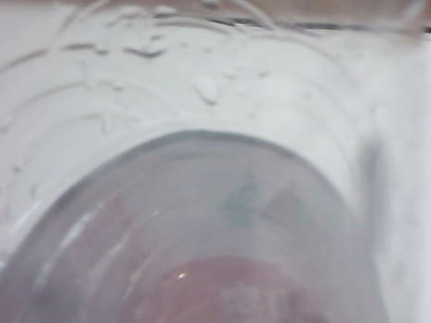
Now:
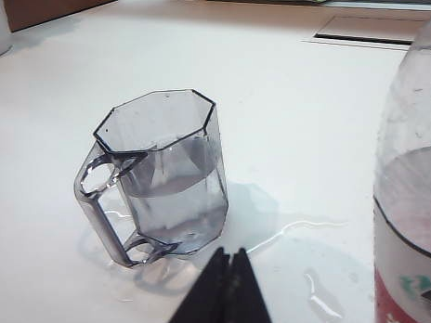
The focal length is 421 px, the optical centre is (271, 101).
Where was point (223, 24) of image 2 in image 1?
[41, 4]
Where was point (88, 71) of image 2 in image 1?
out of view
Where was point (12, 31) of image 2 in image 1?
out of view
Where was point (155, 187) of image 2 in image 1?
out of view
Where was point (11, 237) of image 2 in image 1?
out of view
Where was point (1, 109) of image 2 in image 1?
out of view
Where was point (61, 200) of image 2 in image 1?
out of view
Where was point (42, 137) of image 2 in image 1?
out of view
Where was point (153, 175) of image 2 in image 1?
out of view
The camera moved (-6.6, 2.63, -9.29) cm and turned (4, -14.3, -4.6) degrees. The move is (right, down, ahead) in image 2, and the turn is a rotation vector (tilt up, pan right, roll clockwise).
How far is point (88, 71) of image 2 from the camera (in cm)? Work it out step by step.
Same point in image 1: out of view, so can't triangulate
Estimated depth ≈ 63.7 cm
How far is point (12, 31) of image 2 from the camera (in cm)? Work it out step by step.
Same point in image 1: out of view, so can't triangulate
Estimated depth ≈ 84.9 cm
